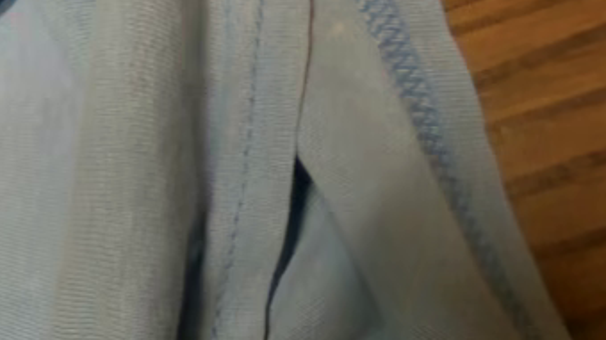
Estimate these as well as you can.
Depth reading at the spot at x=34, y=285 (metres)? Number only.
0.112
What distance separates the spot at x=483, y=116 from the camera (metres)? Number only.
0.107
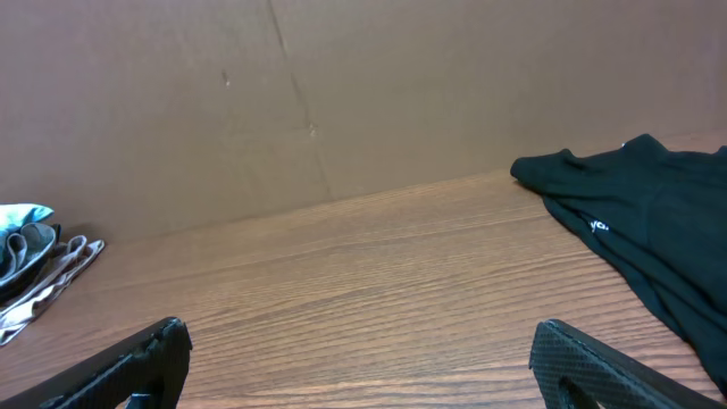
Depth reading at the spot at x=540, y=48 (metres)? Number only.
0.523
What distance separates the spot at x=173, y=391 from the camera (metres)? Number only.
0.087
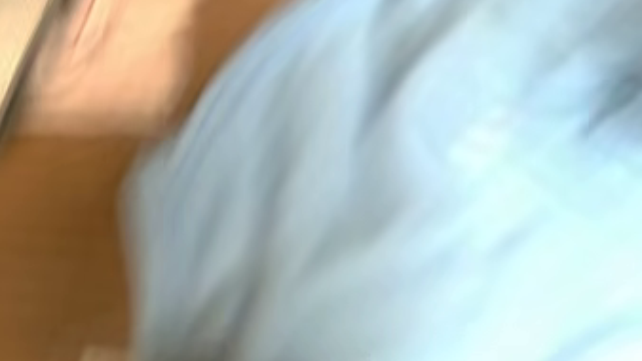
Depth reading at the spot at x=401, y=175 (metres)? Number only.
0.265
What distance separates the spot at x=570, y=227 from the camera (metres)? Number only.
0.271
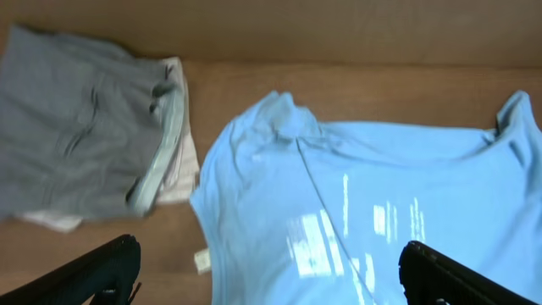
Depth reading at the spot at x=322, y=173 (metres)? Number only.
0.475
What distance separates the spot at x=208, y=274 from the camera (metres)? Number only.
0.422
